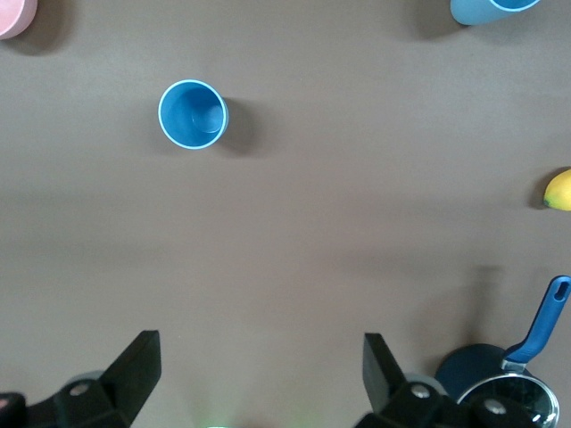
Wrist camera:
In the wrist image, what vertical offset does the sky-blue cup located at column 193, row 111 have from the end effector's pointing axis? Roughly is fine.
17cm up
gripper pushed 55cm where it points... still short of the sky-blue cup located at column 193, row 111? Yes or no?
no
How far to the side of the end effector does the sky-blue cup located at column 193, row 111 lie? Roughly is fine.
12cm left
